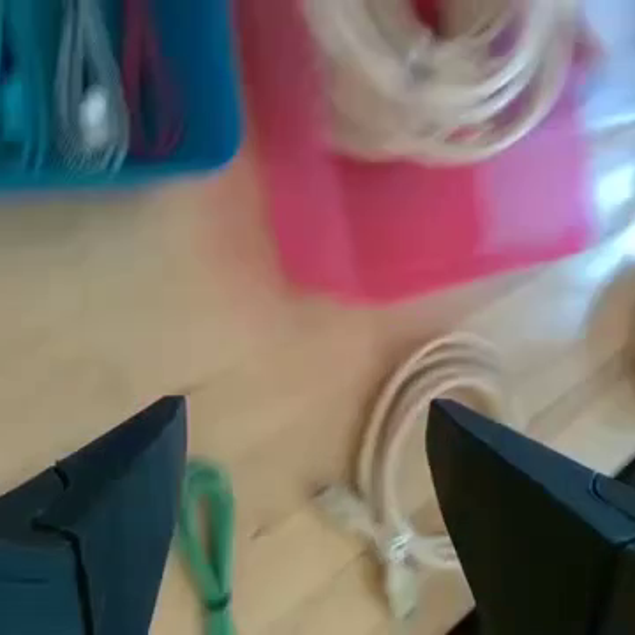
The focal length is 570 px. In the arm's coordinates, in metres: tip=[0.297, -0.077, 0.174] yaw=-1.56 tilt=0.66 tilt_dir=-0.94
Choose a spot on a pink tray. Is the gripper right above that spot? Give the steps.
Pink tray: at (394, 230)
Going straight down, the gripper lands at: (64, 370)
Offset right in the image ≈ 0.202 m
Offset up in the image ≈ 0.082 m
Image right, in the arm's axes = (cos(yaw), sin(yaw)) = (cos(-1.56), sin(-1.56)) = (0.011, -1.000)
Image up, in the arm's axes = (-sin(yaw), cos(yaw)) = (1.000, 0.011)
Move = offset right × image right + offset up × image up = 0.202 × (0.011, -1.000) + 0.082 × (1.000, 0.011) = (0.084, -0.201) m
Target = tip + move = (0.297, -0.077) + (0.084, -0.201) = (0.381, -0.278) m
Distance to move = √(0.084² + (-0.201)²) = 0.218 m
Lined up (within 0.02 m)? 0.218 ≥ 0.02, so no
